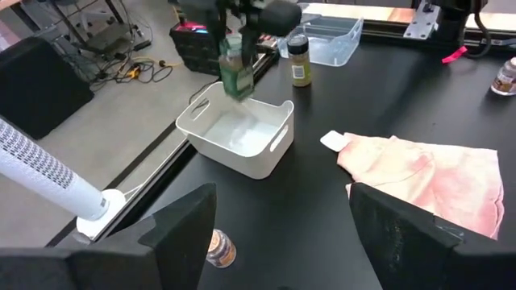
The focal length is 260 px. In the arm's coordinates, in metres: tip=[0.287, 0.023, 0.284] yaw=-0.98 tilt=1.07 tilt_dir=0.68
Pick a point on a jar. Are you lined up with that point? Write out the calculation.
Jar: at (236, 72)
Spot straight below the gripper: below the picture
Offset right in the picture ≈ -0.070 m
Offset up in the picture ≈ 0.303 m
Picture right, in the arm's axes = (cos(yaw), sin(yaw)) = (cos(-0.98), sin(-0.98)) = (0.557, -0.830)
Picture up, in the arm's axes = (-sin(yaw), cos(yaw)) = (0.830, 0.557)
Move = offset right * picture right + offset up * picture up = -0.070 * (0.557, -0.830) + 0.303 * (0.830, 0.557) = (0.212, 0.227) m
New position = tip + move = (0.287, 0.023) + (0.212, 0.227) = (0.499, 0.250) m
Length of the move = sqrt(0.212^2 + 0.227^2) = 0.311 m
Lined up (within 0.02 m)? 0.311 >= 0.02, so no
